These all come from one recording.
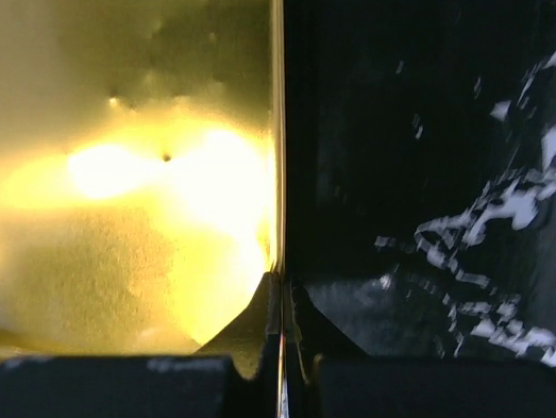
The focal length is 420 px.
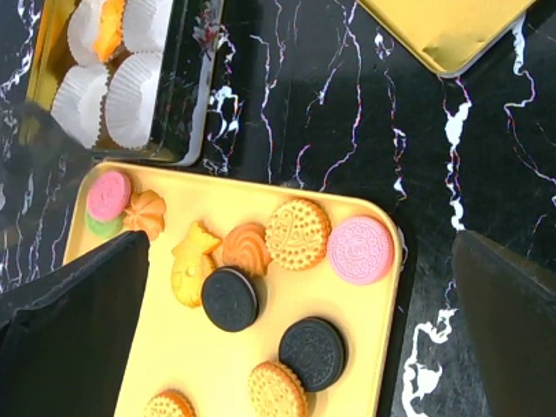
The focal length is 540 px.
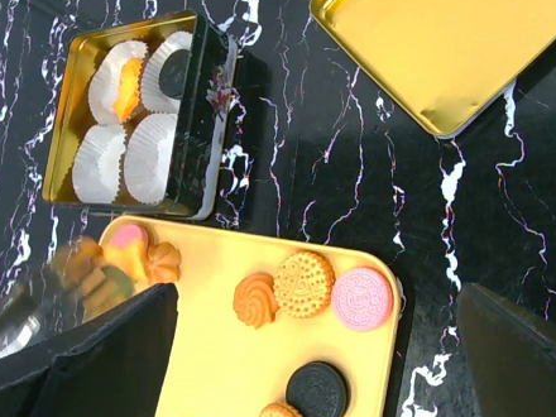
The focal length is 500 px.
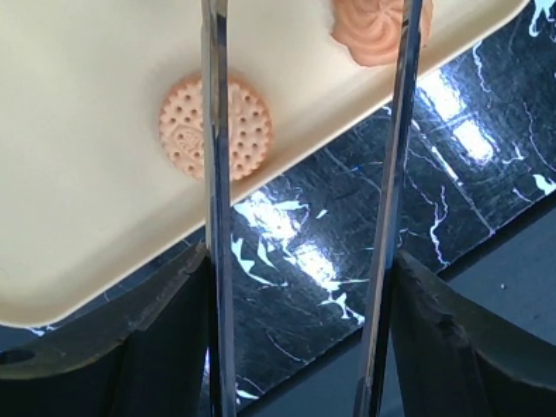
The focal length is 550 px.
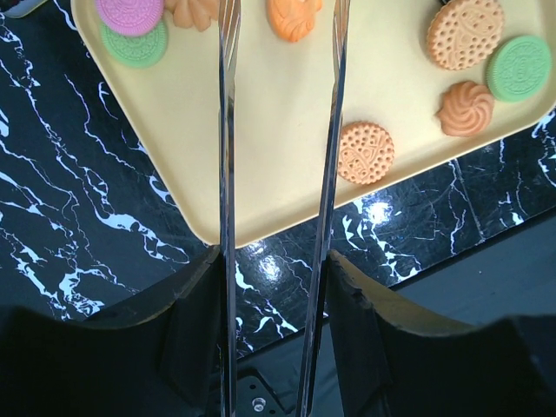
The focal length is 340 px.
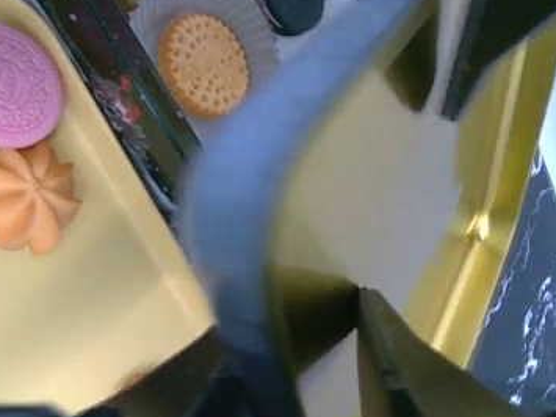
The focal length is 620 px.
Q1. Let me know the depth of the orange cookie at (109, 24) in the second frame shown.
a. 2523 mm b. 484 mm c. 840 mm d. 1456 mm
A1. b.

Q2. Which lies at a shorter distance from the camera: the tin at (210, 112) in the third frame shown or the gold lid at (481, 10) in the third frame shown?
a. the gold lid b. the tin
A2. a.

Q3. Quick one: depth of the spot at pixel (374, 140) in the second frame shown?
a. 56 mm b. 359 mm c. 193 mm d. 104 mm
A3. b.

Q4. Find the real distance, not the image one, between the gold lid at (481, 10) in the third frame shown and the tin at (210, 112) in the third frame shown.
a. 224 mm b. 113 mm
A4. a.

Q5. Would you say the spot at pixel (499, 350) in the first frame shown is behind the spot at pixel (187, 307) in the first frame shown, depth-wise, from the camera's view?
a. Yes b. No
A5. b.

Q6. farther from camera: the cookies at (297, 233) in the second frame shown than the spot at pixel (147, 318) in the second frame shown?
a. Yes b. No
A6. b.

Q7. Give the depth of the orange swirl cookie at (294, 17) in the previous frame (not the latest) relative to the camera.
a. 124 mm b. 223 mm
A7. b.

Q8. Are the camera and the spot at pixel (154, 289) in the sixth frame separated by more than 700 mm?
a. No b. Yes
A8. a.

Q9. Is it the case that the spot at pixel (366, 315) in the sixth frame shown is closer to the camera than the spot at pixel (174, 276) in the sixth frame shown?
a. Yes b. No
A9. a.

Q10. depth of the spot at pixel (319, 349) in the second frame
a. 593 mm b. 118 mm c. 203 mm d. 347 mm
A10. d.

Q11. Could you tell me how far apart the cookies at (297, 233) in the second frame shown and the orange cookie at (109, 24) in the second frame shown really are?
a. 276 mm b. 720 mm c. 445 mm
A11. a.

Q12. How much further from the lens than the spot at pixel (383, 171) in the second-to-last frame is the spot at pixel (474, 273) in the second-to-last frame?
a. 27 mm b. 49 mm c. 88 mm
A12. b.

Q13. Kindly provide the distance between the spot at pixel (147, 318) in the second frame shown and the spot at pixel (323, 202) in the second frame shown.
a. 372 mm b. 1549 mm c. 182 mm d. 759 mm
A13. c.

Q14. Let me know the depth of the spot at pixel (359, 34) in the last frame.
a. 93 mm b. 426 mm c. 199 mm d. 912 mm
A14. a.

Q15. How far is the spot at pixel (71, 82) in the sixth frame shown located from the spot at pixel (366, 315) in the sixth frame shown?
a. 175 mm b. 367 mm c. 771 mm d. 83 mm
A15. a.

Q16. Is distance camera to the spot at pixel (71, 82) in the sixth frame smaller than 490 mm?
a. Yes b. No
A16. a.

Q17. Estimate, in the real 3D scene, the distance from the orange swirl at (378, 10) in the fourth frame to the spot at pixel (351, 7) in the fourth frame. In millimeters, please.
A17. 11 mm

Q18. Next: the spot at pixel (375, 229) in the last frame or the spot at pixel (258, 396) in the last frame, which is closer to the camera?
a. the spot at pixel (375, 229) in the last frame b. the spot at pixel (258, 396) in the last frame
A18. b.

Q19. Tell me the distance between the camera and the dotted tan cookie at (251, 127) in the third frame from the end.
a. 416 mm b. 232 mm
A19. b.

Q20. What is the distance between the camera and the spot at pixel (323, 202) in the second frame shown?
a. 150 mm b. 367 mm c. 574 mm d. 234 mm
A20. b.

